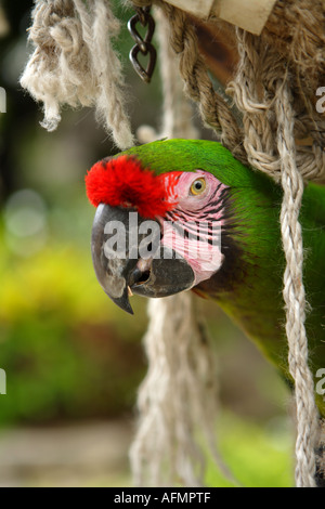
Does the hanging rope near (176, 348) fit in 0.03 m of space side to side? Nope.
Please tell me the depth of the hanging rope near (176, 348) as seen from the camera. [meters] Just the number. 0.584
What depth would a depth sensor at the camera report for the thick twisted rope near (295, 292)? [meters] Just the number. 0.396
